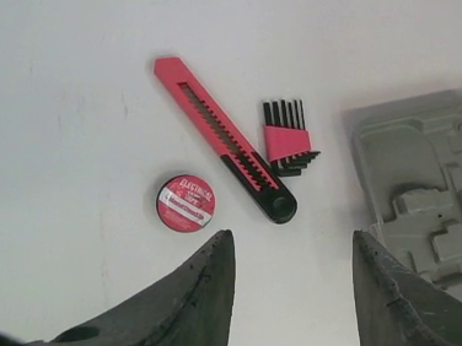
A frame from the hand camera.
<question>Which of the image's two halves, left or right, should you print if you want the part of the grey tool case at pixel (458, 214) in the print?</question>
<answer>right</answer>
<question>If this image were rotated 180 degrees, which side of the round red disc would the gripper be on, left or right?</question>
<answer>left</answer>
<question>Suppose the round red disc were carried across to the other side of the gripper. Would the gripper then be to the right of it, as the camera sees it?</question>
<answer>no</answer>
